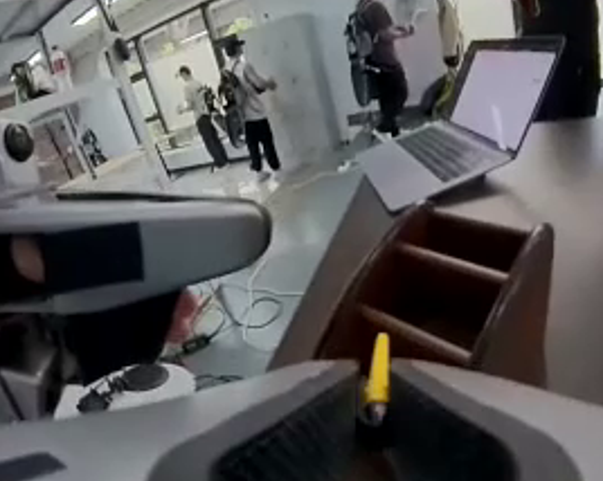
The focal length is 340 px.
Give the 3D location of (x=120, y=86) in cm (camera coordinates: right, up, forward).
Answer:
(-75.9, 59.2, 126.0)

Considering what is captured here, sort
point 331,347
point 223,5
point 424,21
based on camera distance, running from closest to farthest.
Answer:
point 331,347 → point 424,21 → point 223,5

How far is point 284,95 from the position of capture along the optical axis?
370.2cm

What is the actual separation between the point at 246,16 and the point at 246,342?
4099 mm

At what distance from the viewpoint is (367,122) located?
12.653 feet

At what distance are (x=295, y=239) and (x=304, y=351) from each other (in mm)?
2072

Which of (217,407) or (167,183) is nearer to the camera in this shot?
(217,407)

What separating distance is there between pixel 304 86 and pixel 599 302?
12.444 feet

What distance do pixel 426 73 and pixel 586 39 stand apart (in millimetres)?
2606

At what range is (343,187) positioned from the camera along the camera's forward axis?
2780 millimetres

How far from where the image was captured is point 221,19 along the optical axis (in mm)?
4085

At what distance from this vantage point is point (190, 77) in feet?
13.504

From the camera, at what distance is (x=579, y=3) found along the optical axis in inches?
28.91

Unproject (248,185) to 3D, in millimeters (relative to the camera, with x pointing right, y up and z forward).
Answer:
(-588, 593, 3739)

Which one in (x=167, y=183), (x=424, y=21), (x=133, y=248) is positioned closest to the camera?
(x=133, y=248)

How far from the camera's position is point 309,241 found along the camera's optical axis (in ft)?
7.470

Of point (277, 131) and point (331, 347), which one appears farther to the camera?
point (277, 131)

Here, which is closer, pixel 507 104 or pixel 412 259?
pixel 412 259

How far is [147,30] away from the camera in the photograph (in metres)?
4.541

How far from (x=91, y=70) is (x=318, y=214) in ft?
16.256

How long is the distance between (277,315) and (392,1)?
3.227 meters

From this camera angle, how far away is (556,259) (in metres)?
0.285

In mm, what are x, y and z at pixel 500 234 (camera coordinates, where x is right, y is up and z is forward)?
(128, 1, 196)
